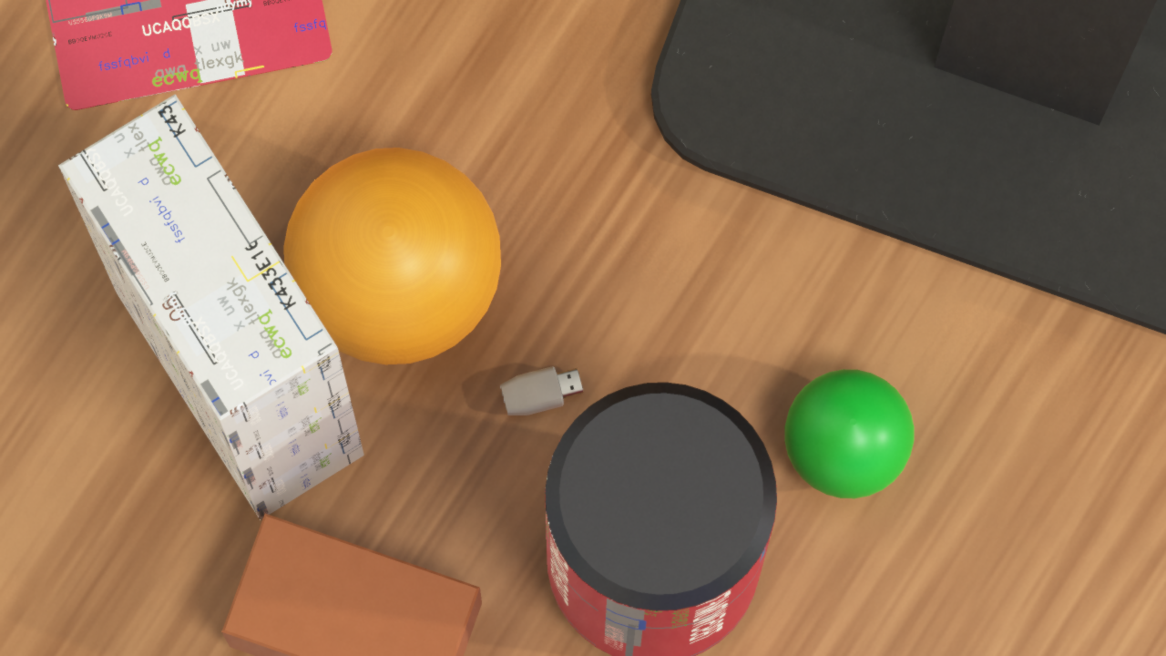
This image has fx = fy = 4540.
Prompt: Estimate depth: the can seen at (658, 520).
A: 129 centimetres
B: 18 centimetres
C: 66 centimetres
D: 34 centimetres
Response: A: 129 centimetres

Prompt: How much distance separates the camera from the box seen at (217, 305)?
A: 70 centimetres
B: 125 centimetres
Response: B: 125 centimetres

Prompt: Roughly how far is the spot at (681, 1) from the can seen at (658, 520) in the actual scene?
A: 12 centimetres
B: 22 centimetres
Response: B: 22 centimetres

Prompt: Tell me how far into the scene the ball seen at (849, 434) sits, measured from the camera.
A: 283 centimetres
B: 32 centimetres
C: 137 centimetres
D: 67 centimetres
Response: C: 137 centimetres

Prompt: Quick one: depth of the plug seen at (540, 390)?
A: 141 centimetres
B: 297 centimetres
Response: A: 141 centimetres

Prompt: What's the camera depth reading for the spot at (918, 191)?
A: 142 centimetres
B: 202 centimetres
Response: A: 142 centimetres

